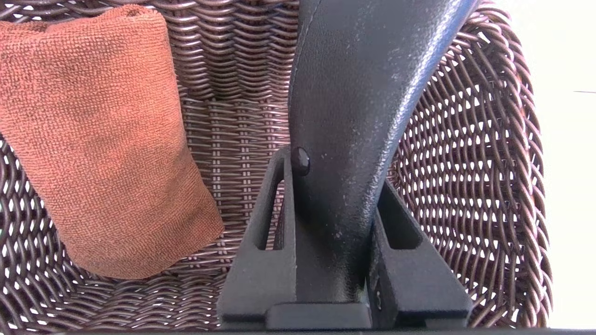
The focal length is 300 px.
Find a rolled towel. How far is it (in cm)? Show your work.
Position in the image: (107, 153)
Opposite edges: (67, 21), (140, 278)
Size in the image = √((140 - 67)² + (278 - 21)²) = 267 px
Physical size ≈ 12.3 cm
Depth = focal length · physical size / size in the image = 300 · 12.3 / 267 = 13.8 cm
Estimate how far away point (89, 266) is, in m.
0.15
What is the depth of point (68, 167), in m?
0.12
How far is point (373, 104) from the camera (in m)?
0.07
